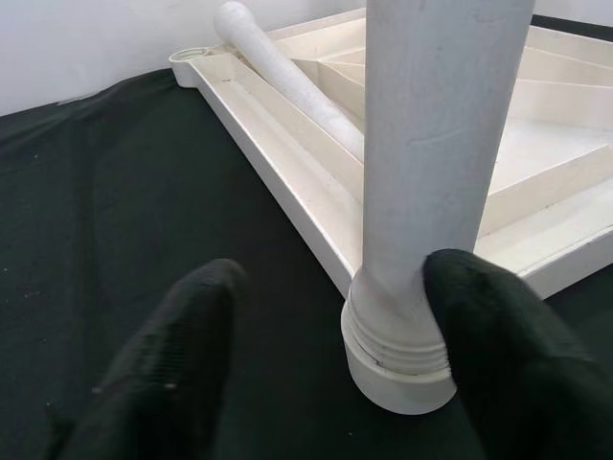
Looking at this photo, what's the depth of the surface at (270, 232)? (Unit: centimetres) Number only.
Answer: 25.1
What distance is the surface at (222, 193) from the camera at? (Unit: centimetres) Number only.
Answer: 29.6
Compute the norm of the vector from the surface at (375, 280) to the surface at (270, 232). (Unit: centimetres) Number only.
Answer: 13.9
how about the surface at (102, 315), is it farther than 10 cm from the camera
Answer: yes
